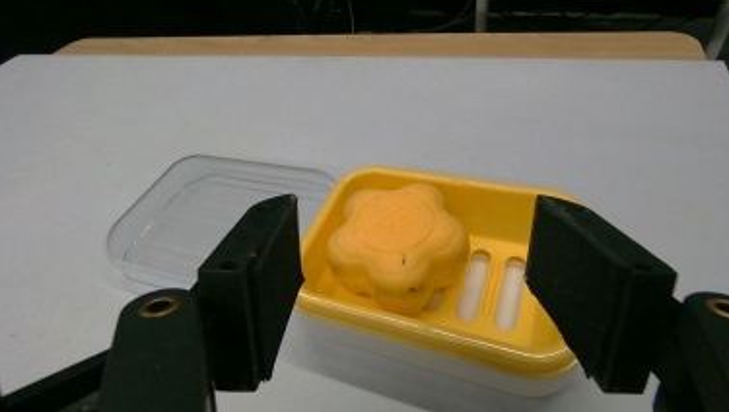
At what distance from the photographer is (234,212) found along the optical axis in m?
0.28

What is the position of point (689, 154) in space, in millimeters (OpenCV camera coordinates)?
(199, -32, 251)

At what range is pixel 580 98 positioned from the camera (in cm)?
30.6

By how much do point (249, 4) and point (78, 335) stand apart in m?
1.35

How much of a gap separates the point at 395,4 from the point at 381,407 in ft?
5.42

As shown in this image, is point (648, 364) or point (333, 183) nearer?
point (648, 364)

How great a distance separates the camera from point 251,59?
0.44 m

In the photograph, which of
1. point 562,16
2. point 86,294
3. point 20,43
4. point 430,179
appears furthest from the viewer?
point 562,16

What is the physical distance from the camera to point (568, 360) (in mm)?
145

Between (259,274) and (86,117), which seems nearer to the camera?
(259,274)

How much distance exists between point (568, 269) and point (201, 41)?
57.8 cm

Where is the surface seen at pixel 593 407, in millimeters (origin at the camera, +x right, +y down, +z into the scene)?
(92, 81, 165)

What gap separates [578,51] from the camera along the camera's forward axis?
385 mm

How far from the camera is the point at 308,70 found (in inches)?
15.92

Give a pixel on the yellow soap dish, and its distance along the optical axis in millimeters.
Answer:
(453, 343), 156 millimeters

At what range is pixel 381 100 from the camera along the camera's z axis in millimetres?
347

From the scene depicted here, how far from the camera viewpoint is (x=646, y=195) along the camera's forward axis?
0.768ft

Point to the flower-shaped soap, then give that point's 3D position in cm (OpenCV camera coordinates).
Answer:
(399, 243), at (1.5, 1.6, 18.0)

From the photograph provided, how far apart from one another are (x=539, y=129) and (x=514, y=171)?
48 millimetres
